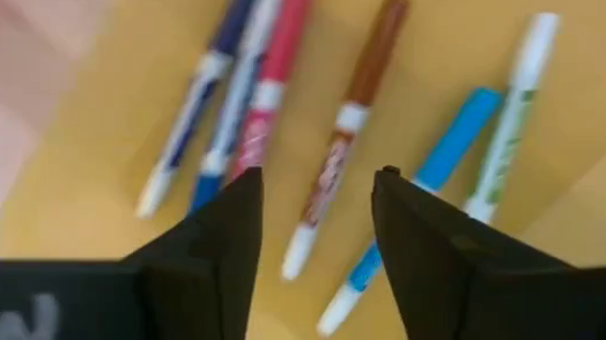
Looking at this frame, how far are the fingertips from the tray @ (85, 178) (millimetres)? 153
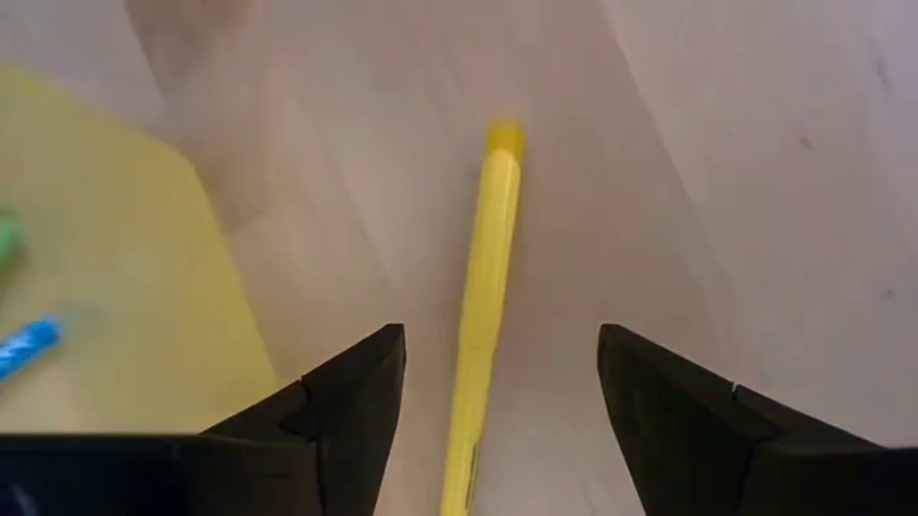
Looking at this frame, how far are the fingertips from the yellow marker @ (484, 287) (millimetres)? 27
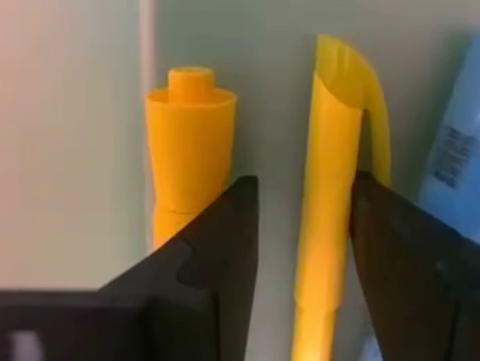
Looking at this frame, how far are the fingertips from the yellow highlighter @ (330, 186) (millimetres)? 14
